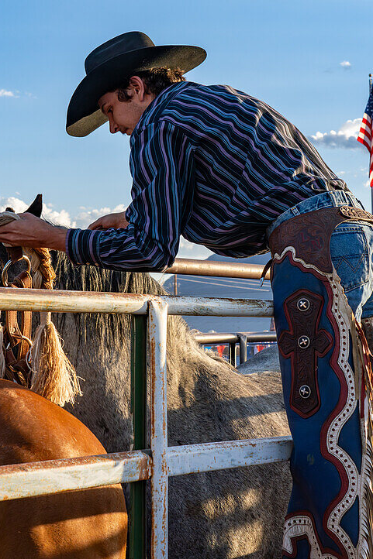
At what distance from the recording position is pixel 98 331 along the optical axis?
2610mm

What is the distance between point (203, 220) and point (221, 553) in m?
1.42

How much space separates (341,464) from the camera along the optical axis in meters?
1.66

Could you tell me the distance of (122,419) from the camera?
265 cm

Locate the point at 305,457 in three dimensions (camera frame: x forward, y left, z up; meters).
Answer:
(1.72, -0.30, -0.45)

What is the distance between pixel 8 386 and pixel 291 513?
784 millimetres

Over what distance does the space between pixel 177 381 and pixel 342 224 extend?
1.35m

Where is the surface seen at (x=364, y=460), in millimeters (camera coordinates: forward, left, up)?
(1646, -432, -439)

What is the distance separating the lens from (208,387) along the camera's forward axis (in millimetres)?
3045

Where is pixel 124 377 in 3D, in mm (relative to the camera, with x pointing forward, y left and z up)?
(2684, 246, -388)

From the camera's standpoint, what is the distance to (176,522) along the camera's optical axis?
2592 millimetres

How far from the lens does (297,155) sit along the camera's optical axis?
1911mm

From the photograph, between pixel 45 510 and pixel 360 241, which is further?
pixel 360 241

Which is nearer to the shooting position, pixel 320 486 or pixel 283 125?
pixel 320 486

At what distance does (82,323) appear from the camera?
103 inches

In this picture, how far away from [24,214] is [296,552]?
1.17m

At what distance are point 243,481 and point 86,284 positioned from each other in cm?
107

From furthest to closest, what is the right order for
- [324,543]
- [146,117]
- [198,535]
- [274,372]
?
[274,372] → [198,535] → [146,117] → [324,543]

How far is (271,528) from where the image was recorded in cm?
290

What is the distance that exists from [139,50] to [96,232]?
650 millimetres

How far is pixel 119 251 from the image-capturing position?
185 centimetres

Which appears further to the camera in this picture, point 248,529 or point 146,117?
point 248,529

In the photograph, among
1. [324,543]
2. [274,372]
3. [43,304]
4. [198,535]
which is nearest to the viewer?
[43,304]
